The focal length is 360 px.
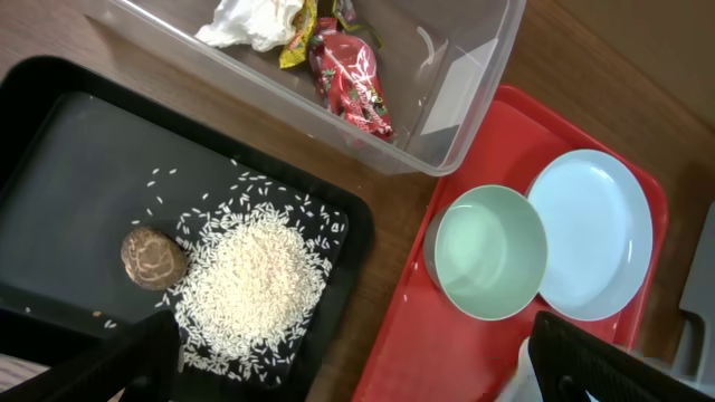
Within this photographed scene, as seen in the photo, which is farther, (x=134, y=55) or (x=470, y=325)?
(x=470, y=325)

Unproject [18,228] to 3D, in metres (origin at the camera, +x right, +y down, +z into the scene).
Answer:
(-0.245, 0.019, 0.258)

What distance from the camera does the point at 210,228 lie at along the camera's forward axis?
0.965 feet

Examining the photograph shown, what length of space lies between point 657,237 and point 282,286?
442 millimetres

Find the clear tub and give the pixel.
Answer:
(458, 89)

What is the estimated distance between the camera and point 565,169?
15.87 inches

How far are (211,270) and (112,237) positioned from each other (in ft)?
0.25

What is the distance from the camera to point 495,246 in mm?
372

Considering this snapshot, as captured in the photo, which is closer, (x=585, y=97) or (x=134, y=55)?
(x=134, y=55)

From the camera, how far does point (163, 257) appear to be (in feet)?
0.85

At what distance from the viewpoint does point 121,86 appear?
0.25 m

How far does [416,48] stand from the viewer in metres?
0.36

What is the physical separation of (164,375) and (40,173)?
0.26 metres

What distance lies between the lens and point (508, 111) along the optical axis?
0.39 m

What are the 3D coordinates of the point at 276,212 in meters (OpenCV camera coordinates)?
(-0.070, 0.009, 0.311)

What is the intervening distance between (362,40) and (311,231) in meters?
0.17

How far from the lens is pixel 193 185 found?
29.2 cm

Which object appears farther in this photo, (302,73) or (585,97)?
(585,97)
